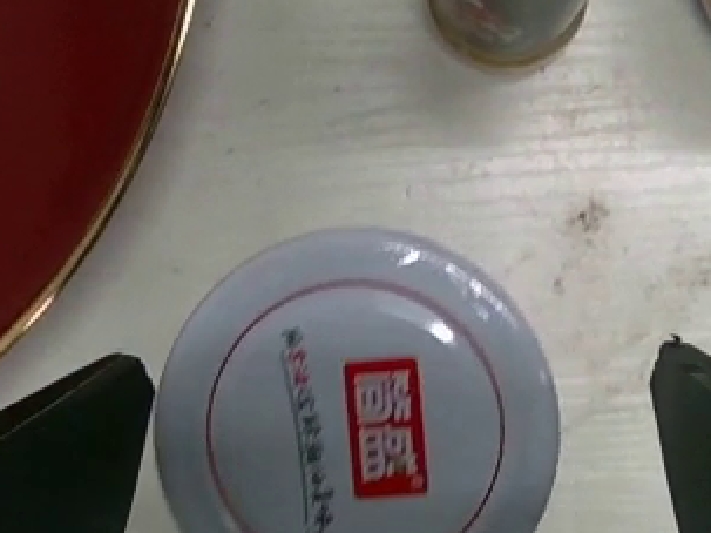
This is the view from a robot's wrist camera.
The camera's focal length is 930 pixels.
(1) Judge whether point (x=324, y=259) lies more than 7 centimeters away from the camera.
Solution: Yes
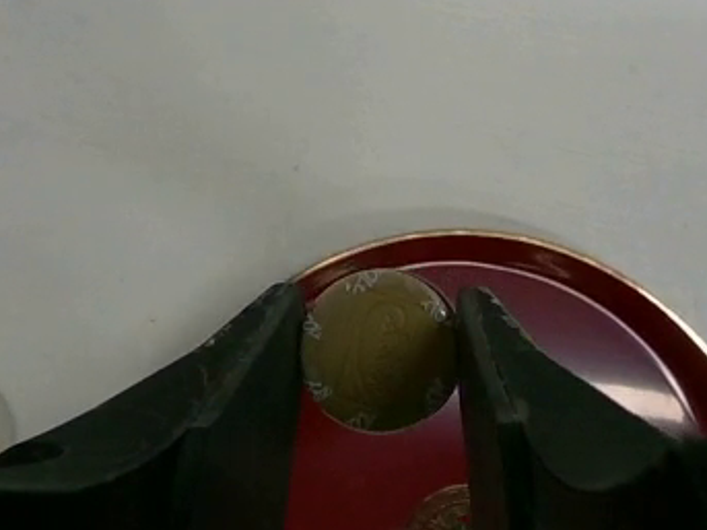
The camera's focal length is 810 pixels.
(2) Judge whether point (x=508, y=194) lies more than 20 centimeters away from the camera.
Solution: Yes
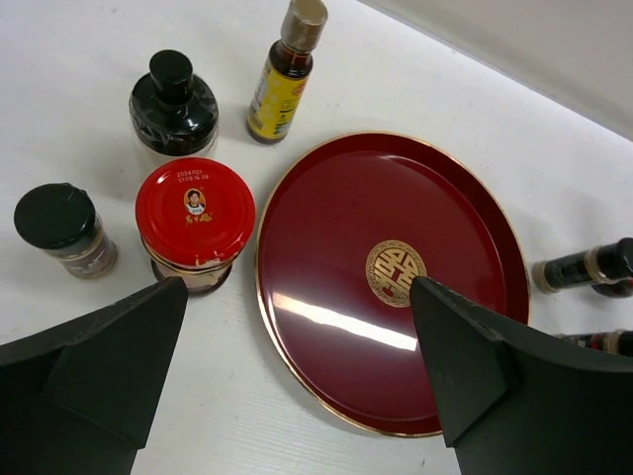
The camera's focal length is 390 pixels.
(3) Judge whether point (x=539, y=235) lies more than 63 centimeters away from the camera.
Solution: No
